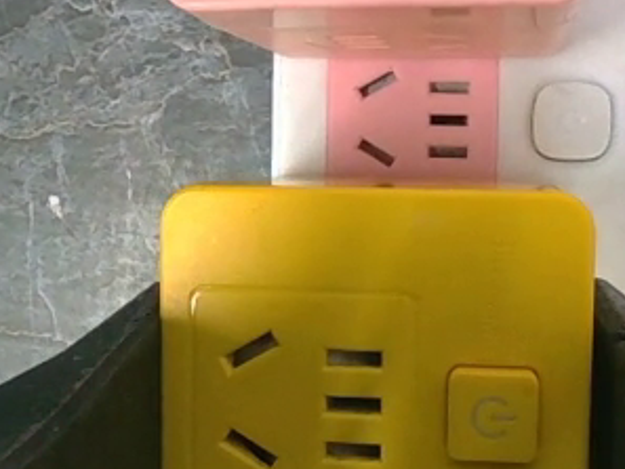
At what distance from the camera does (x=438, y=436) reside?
0.123 meters

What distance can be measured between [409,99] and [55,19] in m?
0.101

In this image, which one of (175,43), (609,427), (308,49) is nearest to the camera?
(609,427)

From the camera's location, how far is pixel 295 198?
0.410 ft

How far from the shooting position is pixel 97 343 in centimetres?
11.7

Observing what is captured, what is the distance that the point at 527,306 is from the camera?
0.395 feet

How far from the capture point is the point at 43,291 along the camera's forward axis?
23.1 centimetres

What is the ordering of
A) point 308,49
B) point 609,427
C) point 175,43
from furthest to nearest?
point 175,43
point 308,49
point 609,427

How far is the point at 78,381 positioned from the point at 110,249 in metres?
0.125

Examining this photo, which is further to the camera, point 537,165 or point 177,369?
point 537,165

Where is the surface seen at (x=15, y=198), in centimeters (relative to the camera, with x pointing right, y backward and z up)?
(-7.2, -23.0, 0.9)

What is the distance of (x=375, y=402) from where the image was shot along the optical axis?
124 millimetres

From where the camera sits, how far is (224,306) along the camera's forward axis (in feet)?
0.417

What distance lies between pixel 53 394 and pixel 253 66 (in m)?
0.129

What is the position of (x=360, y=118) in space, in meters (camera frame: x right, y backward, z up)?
(0.009, -0.169, 0.022)

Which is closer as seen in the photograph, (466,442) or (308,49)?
(466,442)

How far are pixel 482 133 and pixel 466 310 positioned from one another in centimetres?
5.5

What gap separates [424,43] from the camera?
0.146 metres

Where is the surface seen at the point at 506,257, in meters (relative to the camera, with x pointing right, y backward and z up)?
(0.026, -0.121, -0.003)

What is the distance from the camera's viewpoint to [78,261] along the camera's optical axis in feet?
0.748

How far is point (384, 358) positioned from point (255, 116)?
105 mm
